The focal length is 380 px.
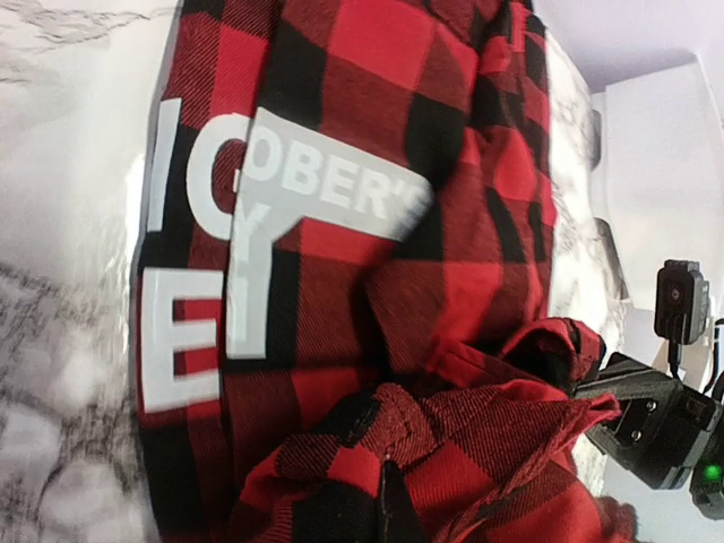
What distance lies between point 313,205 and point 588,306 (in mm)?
377

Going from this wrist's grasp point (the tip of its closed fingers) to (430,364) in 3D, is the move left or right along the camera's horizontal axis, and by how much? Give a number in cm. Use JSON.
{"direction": "right", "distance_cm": 2.3}

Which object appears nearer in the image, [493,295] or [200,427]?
[200,427]

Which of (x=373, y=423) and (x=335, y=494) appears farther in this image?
(x=373, y=423)

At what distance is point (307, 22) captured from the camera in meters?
0.109

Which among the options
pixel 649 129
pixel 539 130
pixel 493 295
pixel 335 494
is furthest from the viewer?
pixel 649 129

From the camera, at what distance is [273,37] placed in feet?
0.340

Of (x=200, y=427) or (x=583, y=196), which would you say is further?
(x=583, y=196)

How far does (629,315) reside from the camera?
2.030 ft

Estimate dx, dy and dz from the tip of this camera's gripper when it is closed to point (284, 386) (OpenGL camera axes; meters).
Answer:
(-0.028, 0.020, -0.022)

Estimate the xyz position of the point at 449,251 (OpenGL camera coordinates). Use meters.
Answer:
(0.030, 0.010, -0.142)

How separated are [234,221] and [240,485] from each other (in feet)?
0.268

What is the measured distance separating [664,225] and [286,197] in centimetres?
41.5

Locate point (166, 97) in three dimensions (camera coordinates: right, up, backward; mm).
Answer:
(-57, 51, -89)

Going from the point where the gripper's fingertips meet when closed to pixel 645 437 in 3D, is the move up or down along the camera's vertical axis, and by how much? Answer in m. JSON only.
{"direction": "down", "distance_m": 0.047}

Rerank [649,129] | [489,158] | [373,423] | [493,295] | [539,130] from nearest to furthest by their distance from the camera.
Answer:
1. [373,423]
2. [493,295]
3. [489,158]
4. [539,130]
5. [649,129]

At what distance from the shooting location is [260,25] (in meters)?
0.100

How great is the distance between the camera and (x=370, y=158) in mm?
131

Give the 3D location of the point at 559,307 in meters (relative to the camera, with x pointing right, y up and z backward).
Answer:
(0.166, -0.024, -0.304)

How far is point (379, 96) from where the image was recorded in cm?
13.3

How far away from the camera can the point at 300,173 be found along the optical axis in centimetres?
11.4

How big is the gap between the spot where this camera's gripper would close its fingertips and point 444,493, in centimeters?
2.3

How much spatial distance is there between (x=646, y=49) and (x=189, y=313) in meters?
0.562

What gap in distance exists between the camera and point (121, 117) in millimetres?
84

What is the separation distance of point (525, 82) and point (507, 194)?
10.2 cm

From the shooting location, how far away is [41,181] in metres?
0.070

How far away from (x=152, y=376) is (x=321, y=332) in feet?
0.181
